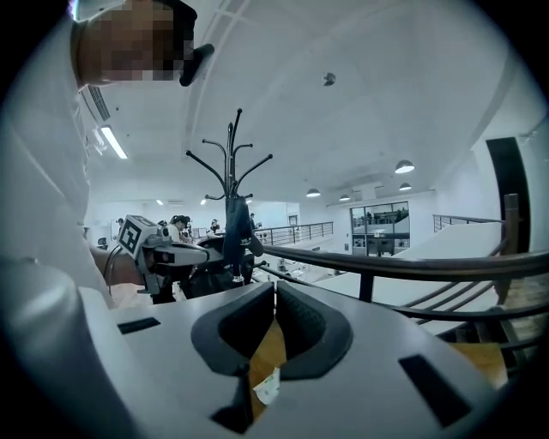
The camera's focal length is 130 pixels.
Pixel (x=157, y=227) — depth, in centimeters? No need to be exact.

Estimated at 23 centimeters.

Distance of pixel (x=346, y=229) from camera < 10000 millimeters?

yes

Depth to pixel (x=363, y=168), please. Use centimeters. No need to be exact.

I'd say 466 centimeters.

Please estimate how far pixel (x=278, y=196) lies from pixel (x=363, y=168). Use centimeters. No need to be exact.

roughly 379 centimeters

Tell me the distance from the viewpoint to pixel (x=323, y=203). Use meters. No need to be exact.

Approximately 6.72 meters.

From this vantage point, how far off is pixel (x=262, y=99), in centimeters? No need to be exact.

It's about 203 centimeters away.

